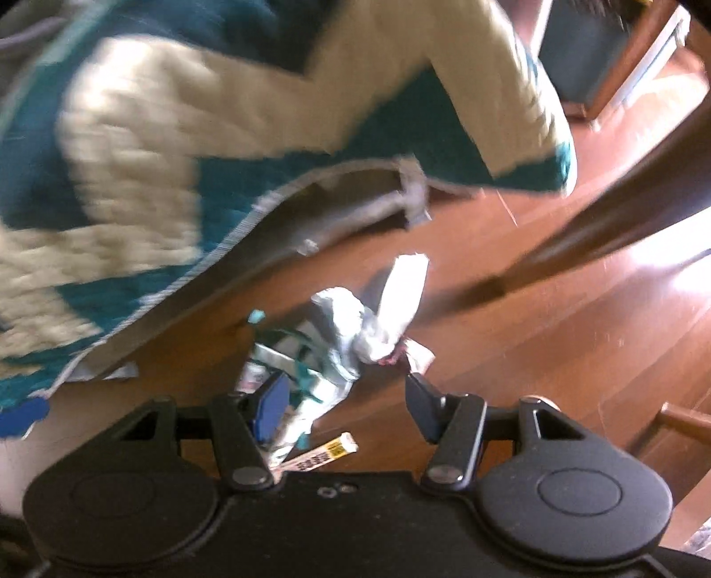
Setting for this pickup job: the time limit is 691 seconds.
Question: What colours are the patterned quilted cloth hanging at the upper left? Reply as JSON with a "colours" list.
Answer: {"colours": ["teal", "beige"]}

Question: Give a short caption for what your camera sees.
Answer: Litter on floor beside a quilt

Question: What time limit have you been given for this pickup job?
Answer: 691 seconds

Question: Which is the more distant of the point near (577, 231) and the spot at (499, 391)?
Answer: spot at (499, 391)

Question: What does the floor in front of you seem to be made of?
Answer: It seems to be made of reddish-brown wooden boards.

